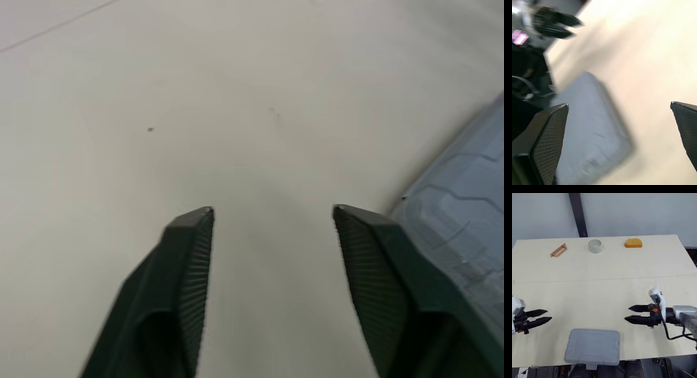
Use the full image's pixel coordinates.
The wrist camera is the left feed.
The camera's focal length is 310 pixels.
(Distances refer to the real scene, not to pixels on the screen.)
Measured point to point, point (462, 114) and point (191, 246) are 24.9 cm apart.
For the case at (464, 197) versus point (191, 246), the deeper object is the case at (464, 197).
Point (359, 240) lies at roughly 7.9 cm from the camera.
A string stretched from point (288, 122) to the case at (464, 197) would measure 12.0 cm.
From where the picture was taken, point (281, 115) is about 21.1 cm away.
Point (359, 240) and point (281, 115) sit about 14.6 cm from each other.
